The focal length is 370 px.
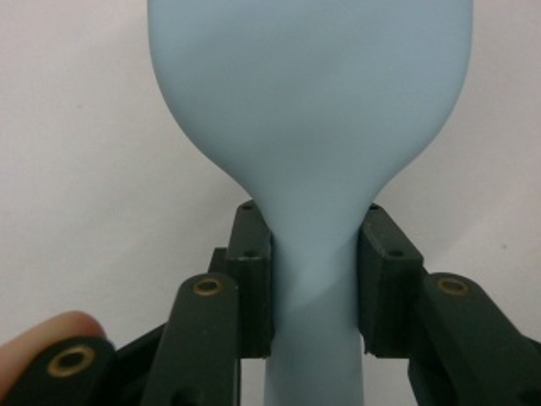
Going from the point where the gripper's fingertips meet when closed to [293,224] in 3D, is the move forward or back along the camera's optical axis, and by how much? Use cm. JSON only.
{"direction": "back", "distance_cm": 3.6}

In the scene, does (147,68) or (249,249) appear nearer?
(249,249)

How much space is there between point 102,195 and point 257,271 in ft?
0.474

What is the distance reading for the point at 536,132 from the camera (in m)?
0.181

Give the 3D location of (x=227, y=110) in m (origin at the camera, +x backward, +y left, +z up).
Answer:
(-0.068, 0.008, 0.017)

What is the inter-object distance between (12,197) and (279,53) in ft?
0.615

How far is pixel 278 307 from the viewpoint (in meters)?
0.085

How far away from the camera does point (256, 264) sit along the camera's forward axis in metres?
0.071

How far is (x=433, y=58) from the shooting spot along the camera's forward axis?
65mm

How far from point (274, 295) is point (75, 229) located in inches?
5.45

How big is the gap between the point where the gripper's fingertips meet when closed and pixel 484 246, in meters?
0.101

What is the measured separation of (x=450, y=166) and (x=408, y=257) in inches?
5.06

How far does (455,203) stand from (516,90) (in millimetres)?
75

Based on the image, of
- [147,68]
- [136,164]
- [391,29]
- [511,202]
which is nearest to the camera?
[391,29]

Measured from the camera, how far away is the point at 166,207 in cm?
18.3

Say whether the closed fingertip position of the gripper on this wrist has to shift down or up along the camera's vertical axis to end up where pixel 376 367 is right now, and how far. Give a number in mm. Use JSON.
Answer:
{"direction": "down", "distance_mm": 61}

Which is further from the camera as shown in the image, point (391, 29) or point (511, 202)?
point (511, 202)

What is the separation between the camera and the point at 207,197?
18.3 centimetres

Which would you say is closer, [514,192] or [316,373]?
[316,373]

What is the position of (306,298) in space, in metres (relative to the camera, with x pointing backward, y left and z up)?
(-0.082, -0.008, -0.021)

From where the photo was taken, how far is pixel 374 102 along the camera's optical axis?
0.066 meters

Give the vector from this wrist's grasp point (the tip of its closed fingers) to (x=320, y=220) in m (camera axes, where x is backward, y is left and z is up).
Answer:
(0.037, 0.001, 0.004)

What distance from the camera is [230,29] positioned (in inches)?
2.52

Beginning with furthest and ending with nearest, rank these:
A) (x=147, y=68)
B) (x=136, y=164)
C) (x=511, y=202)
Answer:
(x=147, y=68), (x=136, y=164), (x=511, y=202)

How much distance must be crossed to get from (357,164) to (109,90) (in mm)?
186

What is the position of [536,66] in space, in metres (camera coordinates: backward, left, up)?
(-0.194, -0.144, 0.074)

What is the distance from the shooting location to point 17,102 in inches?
8.36
